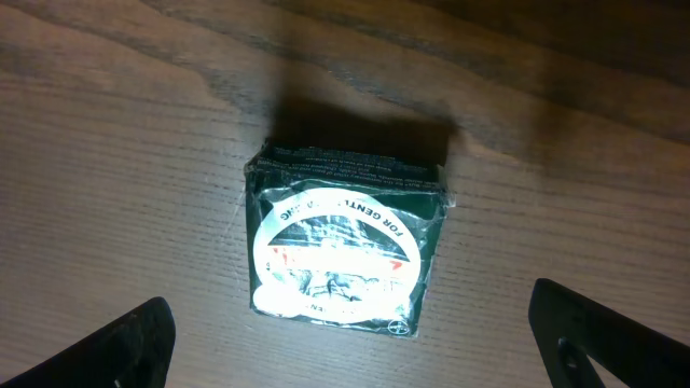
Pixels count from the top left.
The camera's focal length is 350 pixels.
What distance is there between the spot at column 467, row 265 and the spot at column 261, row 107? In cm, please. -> 10.0 cm
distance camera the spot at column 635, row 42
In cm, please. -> 10.0 cm
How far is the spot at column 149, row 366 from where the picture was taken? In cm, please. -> 8.4 cm
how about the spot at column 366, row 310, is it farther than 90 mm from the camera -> yes
